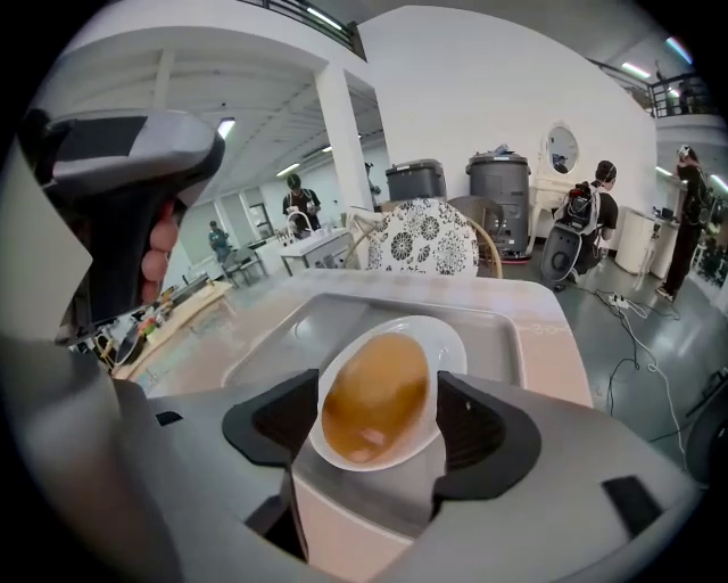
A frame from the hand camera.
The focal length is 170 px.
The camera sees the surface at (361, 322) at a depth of 0.8 feet.
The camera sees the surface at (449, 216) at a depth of 1.6 feet.
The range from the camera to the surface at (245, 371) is 0.7 feet.
